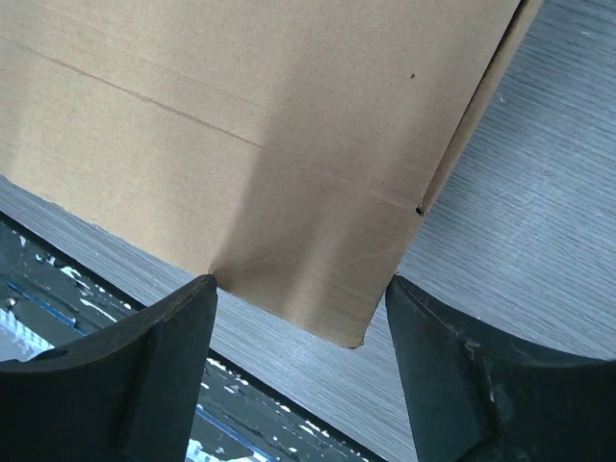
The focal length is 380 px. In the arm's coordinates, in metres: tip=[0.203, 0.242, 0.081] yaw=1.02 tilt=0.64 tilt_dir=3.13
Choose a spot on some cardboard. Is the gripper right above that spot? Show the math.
Cardboard: pixel (264, 143)
Spot straight below the gripper: (297, 280)
Offset right in the image ≈ -0.010 m
Offset up in the image ≈ 0.053 m
Image right, in the arm's axes = (cos(yaw), sin(yaw)) = (cos(1.02), sin(1.02)) = (0.523, 0.852)
Image up, in the arm's axes = (-sin(yaw), cos(yaw)) = (-0.852, 0.523)
Move = offset right × image right + offset up × image up = -0.010 × (0.523, 0.852) + 0.053 × (-0.852, 0.523) = (-0.050, 0.019) m
Goal = tip + move = (0.203, 0.242) + (-0.050, 0.019) = (0.153, 0.261) m
Length of the move = √((-0.050)² + 0.019²) = 0.053 m
Lined up (within 0.02 m)? 0.053 ≥ 0.02, so no
